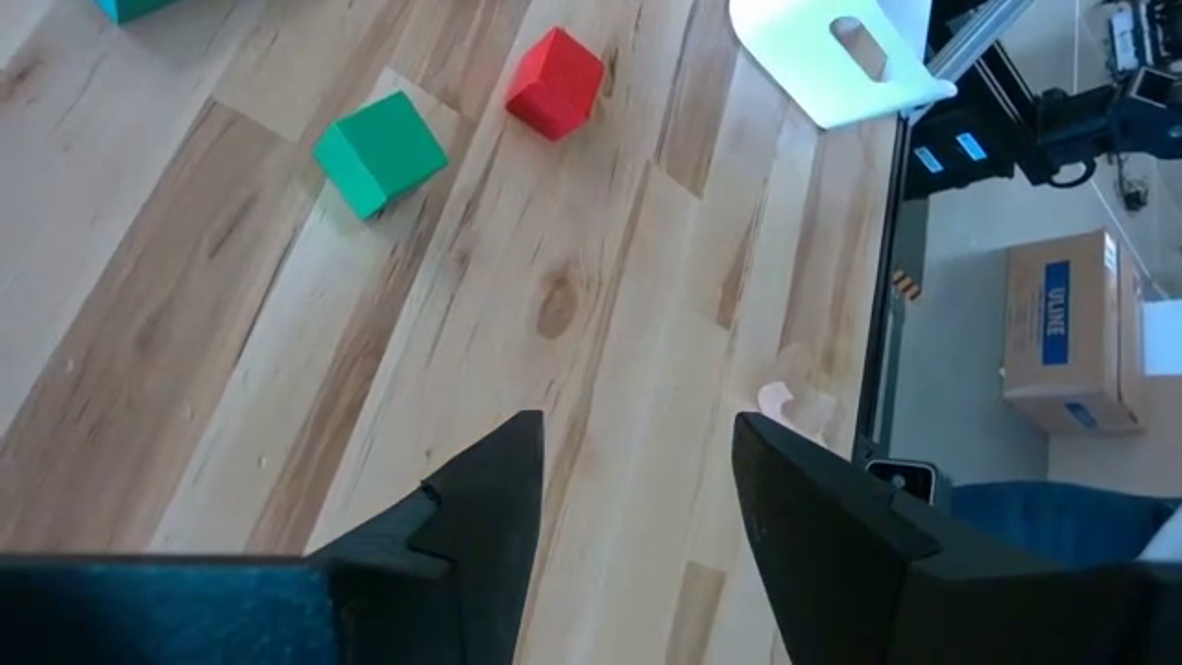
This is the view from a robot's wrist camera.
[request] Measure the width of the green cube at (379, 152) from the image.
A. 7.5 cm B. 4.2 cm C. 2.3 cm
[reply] B
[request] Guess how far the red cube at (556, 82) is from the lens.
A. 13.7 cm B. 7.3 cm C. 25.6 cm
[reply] C
